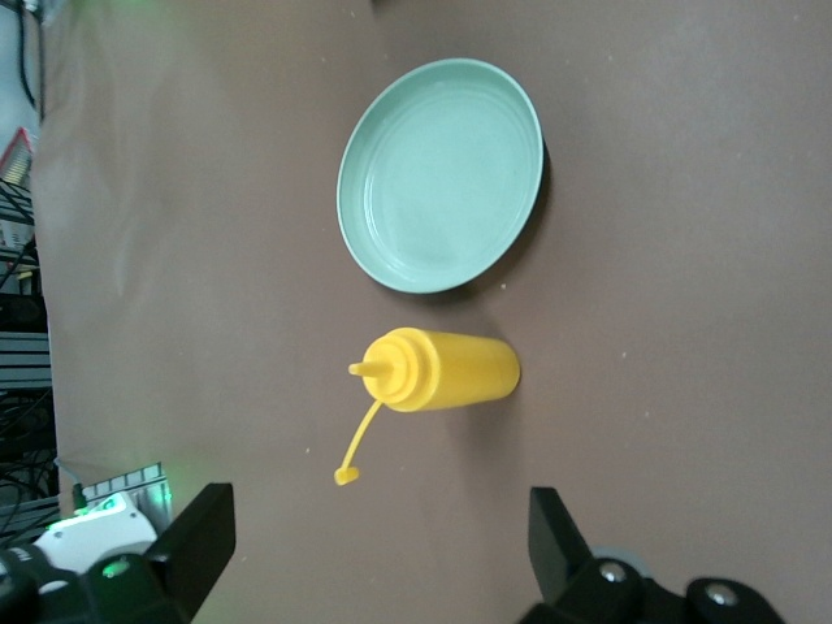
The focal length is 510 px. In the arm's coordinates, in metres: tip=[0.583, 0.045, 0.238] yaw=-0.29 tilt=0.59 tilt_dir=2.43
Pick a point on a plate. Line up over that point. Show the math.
Plate: pixel (440, 172)
Where the gripper would land: (574, 424)
Offset right in the image: about -0.104 m
Offset up in the image: about 0.214 m
Image right, in the arm's axes = (cos(yaw), sin(yaw)) = (cos(-0.29), sin(-0.29)) = (0.958, -0.286)
Image up, in the arm's axes = (-sin(yaw), cos(yaw)) = (0.286, 0.958)
Move = offset right * image right + offset up * image up = -0.104 * (0.958, -0.286) + 0.214 * (0.286, 0.958) = (-0.038, 0.235) m
Target = tip + move = (0.583, 0.045) + (-0.038, 0.235) = (0.545, 0.280) m
Length of the move = sqrt((-0.038)^2 + 0.235^2) = 0.238 m
Already lined up (within 0.02 m)? 0.238 >= 0.02, so no
